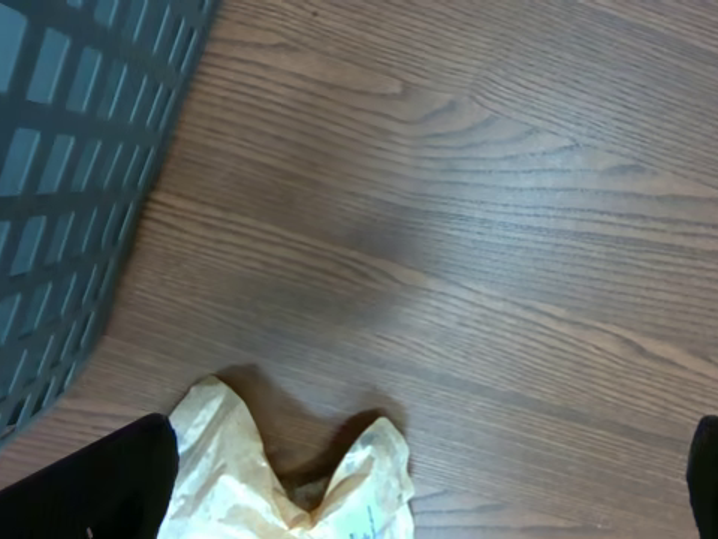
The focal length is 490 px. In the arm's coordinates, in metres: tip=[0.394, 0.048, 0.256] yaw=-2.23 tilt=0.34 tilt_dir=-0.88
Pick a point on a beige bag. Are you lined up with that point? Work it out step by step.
Beige bag: at (229, 500)
Going straight down, the gripper lands at: (396, 270)
Error right in the image ≈ -0.109 m
Error up in the image ≈ -0.144 m
Image right, in the arm's axes = (cos(yaw), sin(yaw)) = (cos(-2.23), sin(-2.23)) = (-0.612, -0.790)
Image up, in the arm's axes = (-sin(yaw), cos(yaw)) = (0.790, -0.612)
Move = error right · image right + error up · image up = -0.109 · (-0.612, -0.790) + (-0.144) · (0.790, -0.612) = (-0.047, 0.174) m
Target = tip + move = (0.394, 0.048) + (-0.047, 0.174) = (0.347, 0.222) m
Length of the move = √((-0.047)² + 0.174²) = 0.180 m
Lined up (within 0.02 m)? 0.180 ≥ 0.02, so no
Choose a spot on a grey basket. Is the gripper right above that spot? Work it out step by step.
Grey basket: at (69, 69)
Going straight down, the gripper lands at: (396, 270)
Error right in the image ≈ -0.128 m
Error up in the image ≈ 0.096 m
Image right, in the arm's axes = (cos(yaw), sin(yaw)) = (cos(-2.23), sin(-2.23)) = (-0.612, -0.790)
Image up, in the arm's axes = (-sin(yaw), cos(yaw)) = (0.790, -0.612)
Move = error right · image right + error up · image up = -0.128 · (-0.612, -0.790) + 0.096 · (0.790, -0.612) = (0.154, 0.042) m
Target = tip + move = (0.394, 0.048) + (0.154, 0.042) = (0.548, 0.090) m
Length of the move = √(0.154² + 0.042²) = 0.160 m
Lined up (within 0.02 m)? 0.160 ≥ 0.02, so no
